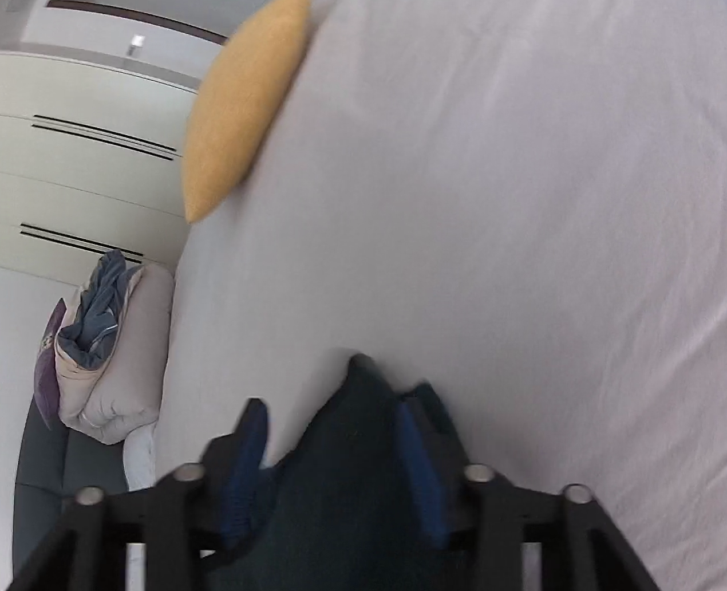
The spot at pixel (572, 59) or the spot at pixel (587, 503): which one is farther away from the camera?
the spot at pixel (572, 59)

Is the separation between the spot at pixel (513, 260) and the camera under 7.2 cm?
no

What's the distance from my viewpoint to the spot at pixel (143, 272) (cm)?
124.6 cm

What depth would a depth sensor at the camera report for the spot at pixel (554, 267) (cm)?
10.8 cm

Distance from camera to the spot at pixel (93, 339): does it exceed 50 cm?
yes

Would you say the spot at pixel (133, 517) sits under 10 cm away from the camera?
yes

